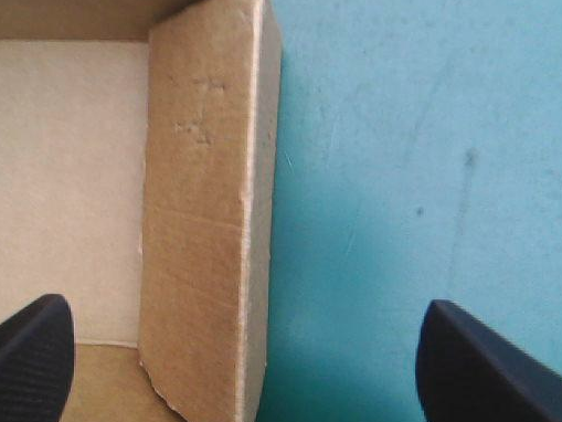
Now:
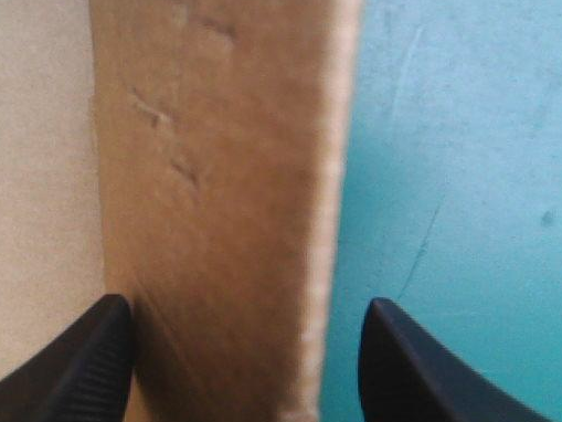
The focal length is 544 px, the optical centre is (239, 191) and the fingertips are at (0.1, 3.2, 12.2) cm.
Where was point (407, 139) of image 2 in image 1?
[338, 170]
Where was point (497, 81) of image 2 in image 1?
[381, 139]
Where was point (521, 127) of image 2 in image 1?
[398, 162]
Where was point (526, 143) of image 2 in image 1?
[401, 170]
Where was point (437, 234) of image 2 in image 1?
[360, 223]
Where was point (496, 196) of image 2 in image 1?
[389, 200]
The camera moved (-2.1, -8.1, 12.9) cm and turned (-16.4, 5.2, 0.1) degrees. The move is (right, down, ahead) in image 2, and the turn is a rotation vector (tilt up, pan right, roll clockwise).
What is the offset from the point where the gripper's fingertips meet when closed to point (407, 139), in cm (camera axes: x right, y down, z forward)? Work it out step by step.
Match in image 1: (338, 170)
Lens distortion: small
Corrected for the turn = (338, 170) rotated by (16.4, -5.2, -0.1) degrees = (291, 9)
Disparity in y = 9 - 139 = -130 px
Pixels from centre = 9 - 191 = -182 px
Depth = (focal length · move down - pixels from centre · move ahead) / disparity = (544 · (-8.1) - (-182) · 12.9) / (-130) = (-4406.4 - (-2347.8)) / (-130) = -2058.6 / (-130) = 15.8 cm
Right of the camera = (x - centre x) · depth / focal length = (407 - 239) · 15.8 / 544 = 4.9 cm
Down from the camera = (y - centre y) · depth / focal length = (139 - 191) · 15.8 / 544 = -1.5 cm
Offset = (right, down, depth) - fingertips = (4.9, -1.5, 15.8) - (0.1, 3.2, 12.2) = (4.8, -4.7, 3.6) cm
Between the fingers? no
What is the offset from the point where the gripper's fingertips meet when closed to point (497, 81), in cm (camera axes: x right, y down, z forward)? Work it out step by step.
Match in image 1: (381, 139)
Lens distortion: small
Corrected for the turn = (381, 139) rotated by (16.4, -5.2, -0.1) degrees = (337, -25)
Disparity in x = 337 - 497 = -160 px
Pixels from centre = 337 - 239 = 98 px
Depth = (focal length · move right - pixels from centre · move ahead) / disparity = (544 · (-2.1) - 98 · 12.9) / (-160) = (-1142.4 - 1264.2) / (-160) = -2406.6 / (-160) = 15.0 cm
Right of the camera = (x - centre x) · depth / focal length = (497 - 239) · 15.0 / 544 = 7.1 cm
Down from the camera = (y - centre y) · depth / focal length = (81 - 191) · 15.0 / 544 = -3.0 cm
Offset = (right, down, depth) - fingertips = (7.1, -3.0, 15.0) - (0.1, 3.2, 12.2) = (7.0, -6.2, 2.8) cm
Between the fingers? no
